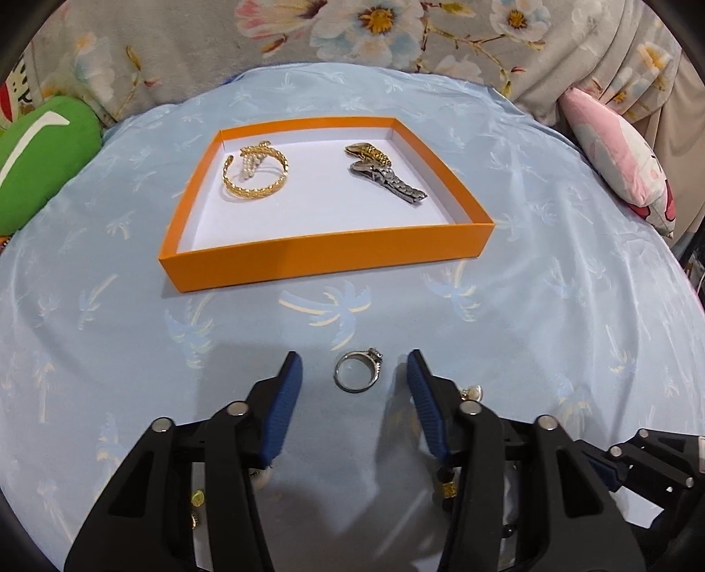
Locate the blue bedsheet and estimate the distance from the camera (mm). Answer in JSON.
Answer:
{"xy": [550, 309], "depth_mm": 157}

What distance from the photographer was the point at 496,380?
0.414ft

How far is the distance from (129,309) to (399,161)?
0.276m

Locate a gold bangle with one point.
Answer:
(257,174)

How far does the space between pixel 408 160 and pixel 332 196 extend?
10.8 cm

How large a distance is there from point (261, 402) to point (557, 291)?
8.37 inches

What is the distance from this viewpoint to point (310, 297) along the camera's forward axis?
0.152 m

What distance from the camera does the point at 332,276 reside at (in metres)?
0.163

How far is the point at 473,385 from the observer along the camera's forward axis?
12.4cm

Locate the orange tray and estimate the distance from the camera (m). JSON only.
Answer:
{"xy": [326, 252], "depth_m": 0.147}

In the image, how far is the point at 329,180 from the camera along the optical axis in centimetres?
22.9

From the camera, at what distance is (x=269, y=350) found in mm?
131

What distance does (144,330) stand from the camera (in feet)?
0.419

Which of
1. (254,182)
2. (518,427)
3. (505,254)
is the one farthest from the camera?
(254,182)

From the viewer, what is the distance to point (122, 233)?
177mm

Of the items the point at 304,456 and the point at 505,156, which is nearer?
the point at 304,456

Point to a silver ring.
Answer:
(358,371)

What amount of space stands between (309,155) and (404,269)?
0.566 ft

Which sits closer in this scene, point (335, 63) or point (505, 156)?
point (505, 156)

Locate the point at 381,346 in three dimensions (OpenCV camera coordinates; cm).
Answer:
(1.5, 3.1, 13.7)

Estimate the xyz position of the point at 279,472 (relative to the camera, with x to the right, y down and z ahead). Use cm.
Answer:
(-3.2, 8.1, 9.4)
